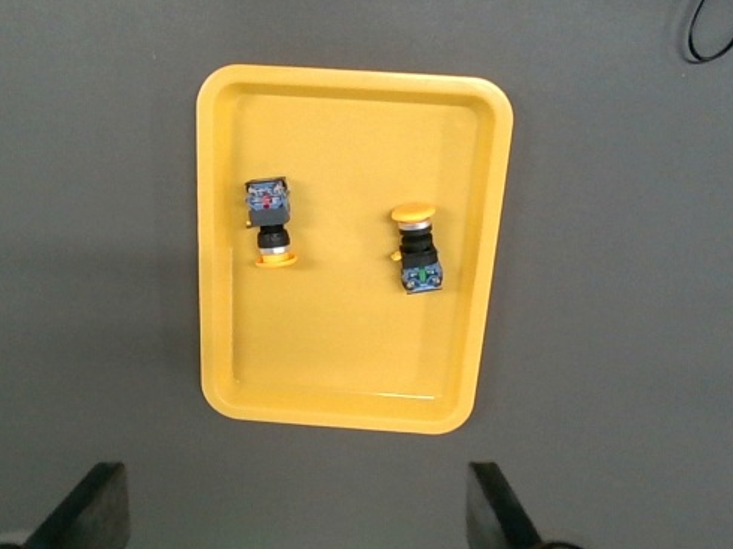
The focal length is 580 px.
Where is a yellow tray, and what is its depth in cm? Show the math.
Position in the image: (322, 343)
Edges: (336, 426), (357, 72)
Apparent size = √((357 - 336)² + (426 - 72)²) = 355 px
Actual size ≈ 33.2 cm
Depth = focal length × actual size / apparent size = 580 × 33.2 / 355 = 54.2 cm
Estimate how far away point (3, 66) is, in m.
0.520
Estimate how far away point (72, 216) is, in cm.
55.7
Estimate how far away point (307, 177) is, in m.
0.528
